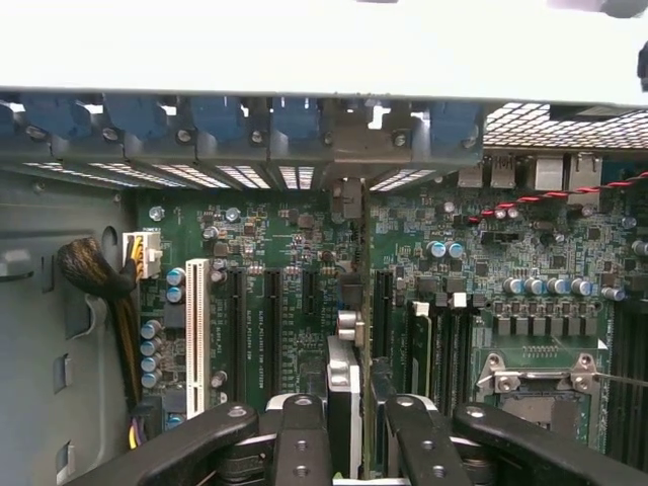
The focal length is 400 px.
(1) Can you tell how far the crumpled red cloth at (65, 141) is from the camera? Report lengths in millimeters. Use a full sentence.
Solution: The camera can't see the crumpled red cloth from here.
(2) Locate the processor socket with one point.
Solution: (537, 376)
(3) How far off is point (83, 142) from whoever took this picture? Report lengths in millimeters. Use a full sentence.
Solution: The camera is separated from point (83, 142) by 109 millimetres.
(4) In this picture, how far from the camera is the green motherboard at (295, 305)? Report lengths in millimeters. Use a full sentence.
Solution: Relative to the camera, the green motherboard at (295, 305) sits at a depth of 225 millimetres.
